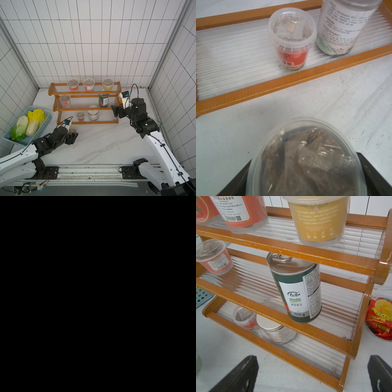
**Does the end effector need a leftward or rightward shift to align with the tin can at pixel x=297, y=289?**
left

**Across and up/down, how far is the yellow cup at pixel x=319, y=208 from where the TCP is pointing? Report lengths in metres.**
0.01 right / 0.09 up

**Question for the scene: gripper goes 0.043 meters ahead in its facing direction — is the tin can at pixel x=297, y=289 still beyond it? Write 1 for yes and 0 for no.**
1

